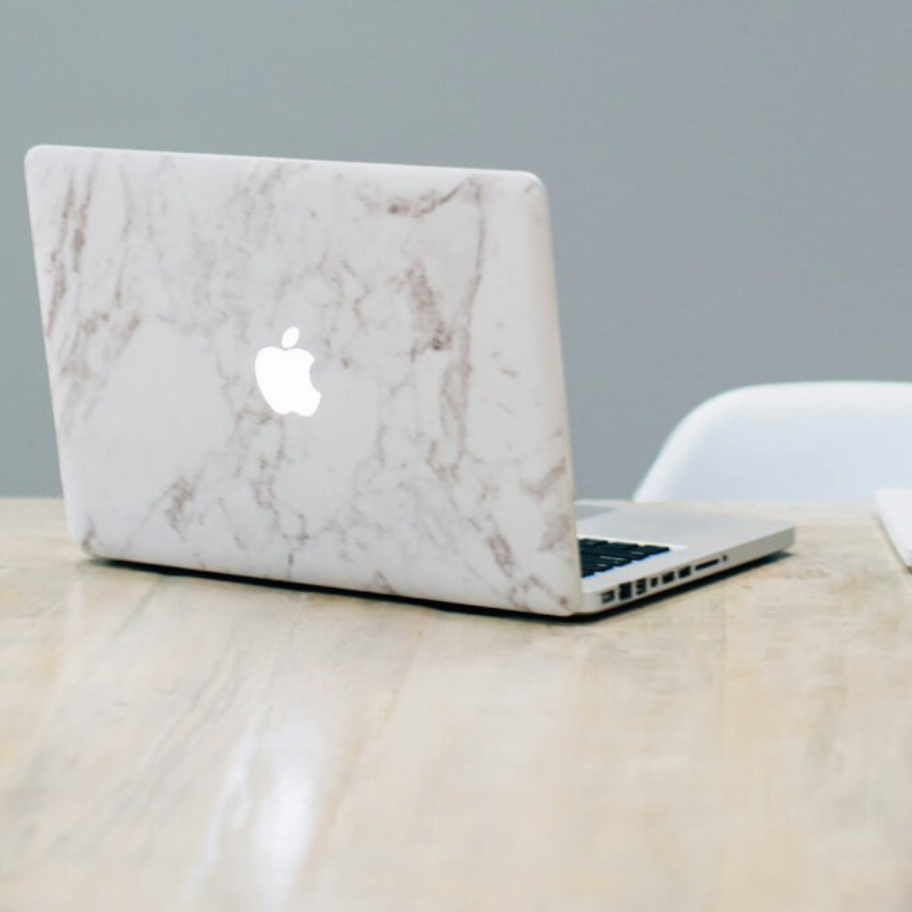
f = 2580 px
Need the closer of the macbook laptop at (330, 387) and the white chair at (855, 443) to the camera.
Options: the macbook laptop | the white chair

the macbook laptop

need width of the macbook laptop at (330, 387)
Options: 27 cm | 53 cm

27 cm

